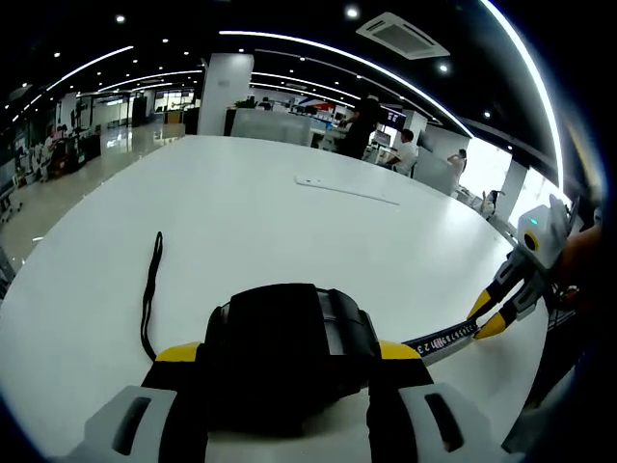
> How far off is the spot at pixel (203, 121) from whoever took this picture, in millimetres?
~3754 mm
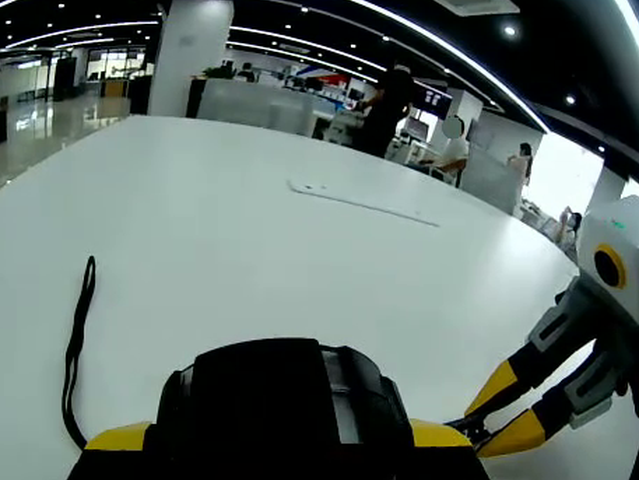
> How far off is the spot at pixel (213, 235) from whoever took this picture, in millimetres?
~264 mm
